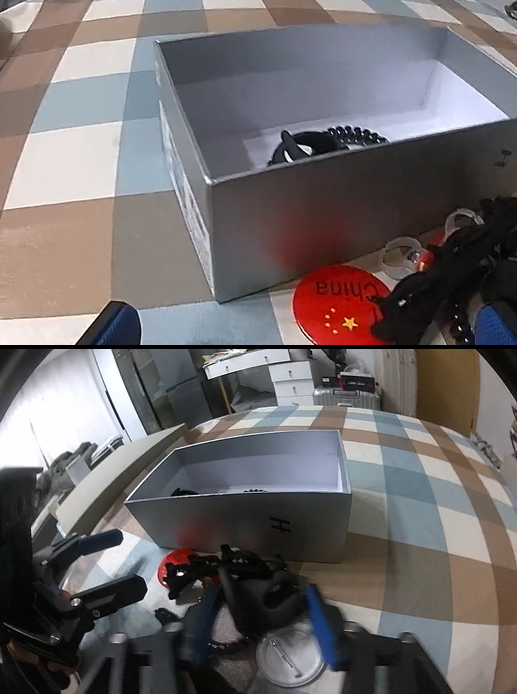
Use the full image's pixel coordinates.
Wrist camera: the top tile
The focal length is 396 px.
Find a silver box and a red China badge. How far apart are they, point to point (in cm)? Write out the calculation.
Silver box: at (371, 219), depth ~ 15.4 cm
Red China badge: at (345, 315), depth ~ 14.4 cm
Gap in the image plane ~ 3.7 cm
Depth gap = 15.4 - 14.4 = 1.0 cm
Distance = sqrt(gap in the image plane**2 + depth gap**2) = sqrt(3.7**2 + 1.0**2) = 3.8 cm
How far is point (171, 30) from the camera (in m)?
0.316
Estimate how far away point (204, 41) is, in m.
0.173
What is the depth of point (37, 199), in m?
0.167
